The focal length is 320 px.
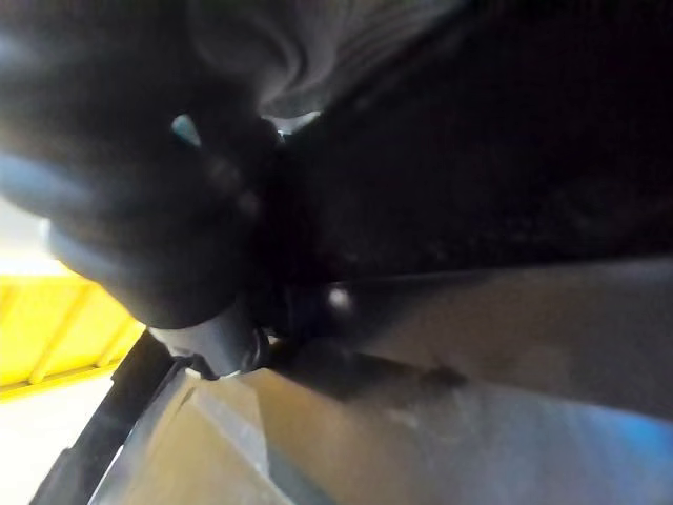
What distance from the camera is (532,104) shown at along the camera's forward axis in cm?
6.2

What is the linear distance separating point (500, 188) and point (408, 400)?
4.8cm

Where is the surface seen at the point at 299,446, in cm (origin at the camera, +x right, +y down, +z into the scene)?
(-0.8, 4.8, 8.3)

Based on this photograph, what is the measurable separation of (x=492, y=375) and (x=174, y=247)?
0.062 metres

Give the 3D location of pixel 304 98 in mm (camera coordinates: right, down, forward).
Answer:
(-6, -37, 72)

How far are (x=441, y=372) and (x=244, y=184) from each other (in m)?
0.056

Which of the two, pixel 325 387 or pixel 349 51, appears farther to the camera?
pixel 325 387

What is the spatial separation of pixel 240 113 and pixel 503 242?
5.7 cm

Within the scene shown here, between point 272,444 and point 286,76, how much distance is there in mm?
93

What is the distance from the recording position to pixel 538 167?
0.213 feet

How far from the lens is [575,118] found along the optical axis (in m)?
0.060

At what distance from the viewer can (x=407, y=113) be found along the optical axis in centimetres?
7.0

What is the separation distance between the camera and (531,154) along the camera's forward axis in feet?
0.214

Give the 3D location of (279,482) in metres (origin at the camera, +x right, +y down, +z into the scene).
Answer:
(-0.015, 0.065, 0.093)

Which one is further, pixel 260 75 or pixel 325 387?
pixel 325 387

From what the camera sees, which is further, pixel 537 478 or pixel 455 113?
pixel 455 113

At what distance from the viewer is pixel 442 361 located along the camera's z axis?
62 millimetres

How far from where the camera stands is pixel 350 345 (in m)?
0.080

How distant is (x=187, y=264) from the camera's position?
0.213 ft

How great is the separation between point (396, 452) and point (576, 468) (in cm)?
2.8

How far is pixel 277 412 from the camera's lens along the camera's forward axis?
3.53 inches
